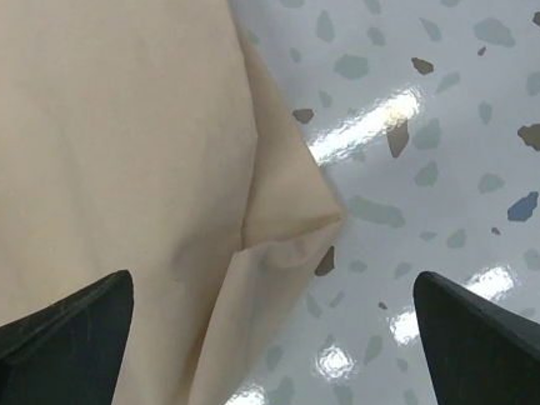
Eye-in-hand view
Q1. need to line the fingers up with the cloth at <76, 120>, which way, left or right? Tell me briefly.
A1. In this image, the cloth at <76, 120> sits on the gripper's left.

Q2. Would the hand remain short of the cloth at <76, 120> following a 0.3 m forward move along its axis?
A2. nope

